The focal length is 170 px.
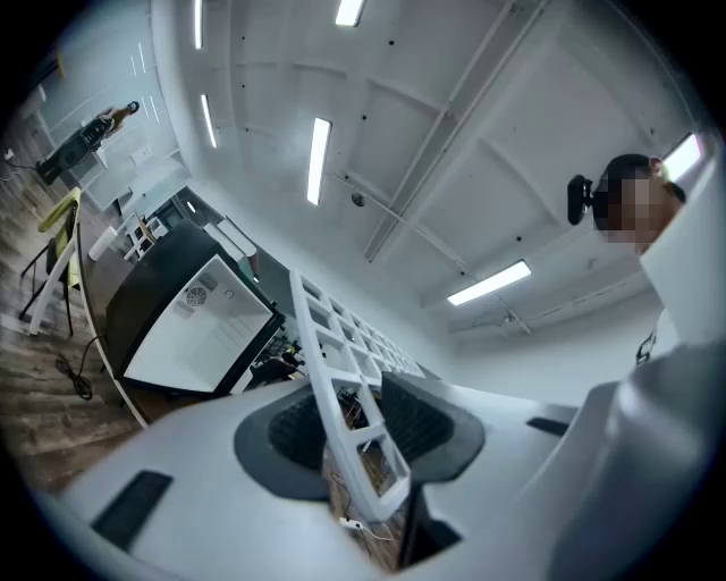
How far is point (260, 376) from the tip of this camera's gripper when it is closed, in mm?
2153

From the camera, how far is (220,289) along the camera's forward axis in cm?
59.4

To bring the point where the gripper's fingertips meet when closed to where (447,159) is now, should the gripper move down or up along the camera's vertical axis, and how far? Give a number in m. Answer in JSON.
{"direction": "up", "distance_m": 1.456}

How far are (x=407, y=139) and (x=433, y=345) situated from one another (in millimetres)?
3588

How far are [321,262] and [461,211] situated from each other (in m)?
2.53

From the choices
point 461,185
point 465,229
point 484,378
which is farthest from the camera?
point 484,378

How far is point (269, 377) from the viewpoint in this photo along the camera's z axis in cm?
168.1

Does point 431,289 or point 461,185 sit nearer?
point 461,185

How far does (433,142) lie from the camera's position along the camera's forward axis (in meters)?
1.47

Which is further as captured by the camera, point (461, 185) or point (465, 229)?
point (465, 229)

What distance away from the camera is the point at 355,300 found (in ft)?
10.58

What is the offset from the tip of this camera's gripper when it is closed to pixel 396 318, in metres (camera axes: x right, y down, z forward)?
(0.660, 0.532, 3.195)

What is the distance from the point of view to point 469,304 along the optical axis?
285.9 centimetres

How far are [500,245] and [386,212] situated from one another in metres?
1.73

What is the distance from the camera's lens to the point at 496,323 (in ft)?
8.41

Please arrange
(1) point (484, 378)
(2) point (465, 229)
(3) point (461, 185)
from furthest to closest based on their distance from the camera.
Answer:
1. (1) point (484, 378)
2. (2) point (465, 229)
3. (3) point (461, 185)

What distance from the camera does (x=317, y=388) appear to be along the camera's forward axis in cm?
7.6

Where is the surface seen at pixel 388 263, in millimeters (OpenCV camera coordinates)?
(525, -503, 3415)

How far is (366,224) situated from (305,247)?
1.30 metres

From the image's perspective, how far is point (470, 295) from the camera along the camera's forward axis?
81.53 inches

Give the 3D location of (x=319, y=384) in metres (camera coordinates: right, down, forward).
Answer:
(-0.021, 0.047, 0.076)

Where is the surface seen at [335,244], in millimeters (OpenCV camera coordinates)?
(-561, -908, 3429)

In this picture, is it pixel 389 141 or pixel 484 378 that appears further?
pixel 484 378

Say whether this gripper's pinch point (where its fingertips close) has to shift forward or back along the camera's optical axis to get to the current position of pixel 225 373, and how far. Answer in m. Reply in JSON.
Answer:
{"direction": "forward", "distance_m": 0.418}

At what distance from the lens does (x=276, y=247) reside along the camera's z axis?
3.17 meters

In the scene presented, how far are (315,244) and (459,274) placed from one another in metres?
2.75

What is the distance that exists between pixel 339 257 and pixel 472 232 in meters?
2.38
